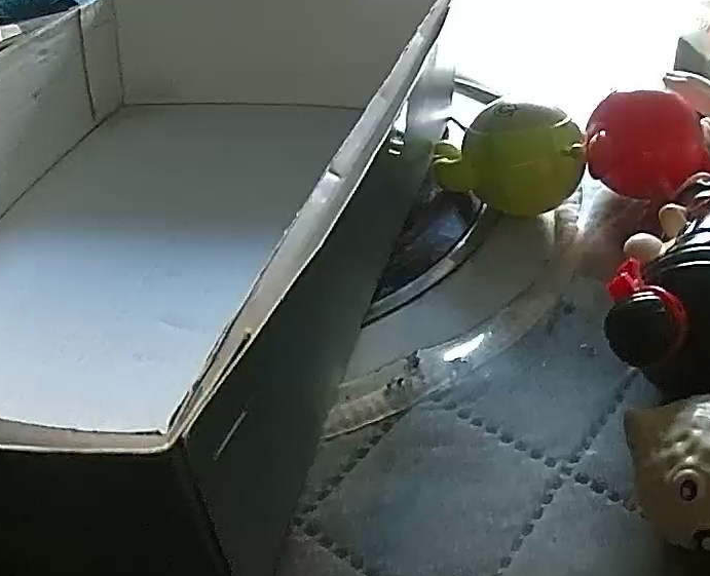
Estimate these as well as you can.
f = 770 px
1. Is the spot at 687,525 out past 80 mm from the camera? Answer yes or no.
yes
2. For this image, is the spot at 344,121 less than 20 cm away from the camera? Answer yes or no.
no
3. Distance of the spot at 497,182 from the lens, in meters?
Its depth is about 0.285 m.
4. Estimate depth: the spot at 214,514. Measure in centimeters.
Its depth is about 13.8 cm.
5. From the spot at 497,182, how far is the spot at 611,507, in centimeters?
Just about 13.8 cm.
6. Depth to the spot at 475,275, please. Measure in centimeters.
The spot at 475,275 sits about 27.0 cm away.
